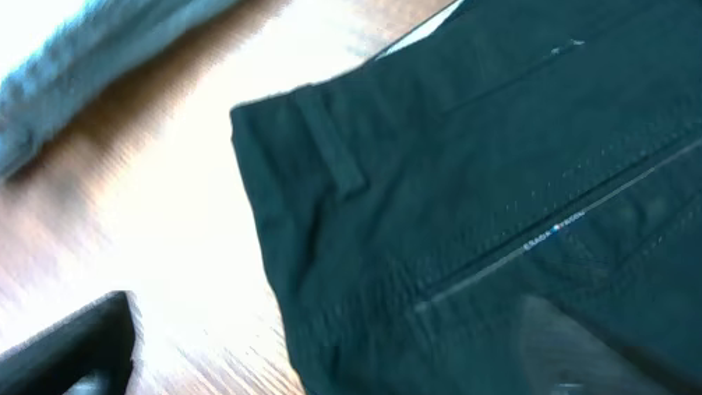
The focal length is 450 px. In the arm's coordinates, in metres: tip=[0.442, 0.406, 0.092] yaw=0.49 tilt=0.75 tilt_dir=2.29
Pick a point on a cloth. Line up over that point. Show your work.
Cloth: pixel (542, 158)
Going straight down, the gripper lands at: (382, 304)
Offset right in the image ≈ 0.064 m
Offset up in the image ≈ 0.054 m
Image right, in the arm's axes = (cos(yaw), sin(yaw)) = (cos(0.49), sin(0.49)) = (0.882, 0.471)
Image up, in the arm's axes = (-sin(yaw), cos(yaw)) = (-0.471, 0.882)
Move = offset right · image right + offset up · image up = 0.064 · (0.882, 0.471) + 0.054 · (-0.471, 0.882) = (0.031, 0.078) m
Target = tip + move = (0.442, 0.406) + (0.031, 0.078) = (0.473, 0.484) m
Distance to move = √(0.031² + 0.078²) = 0.084 m
Lined up before moving (within 0.02 m)? 0.084 ≥ 0.02, so no
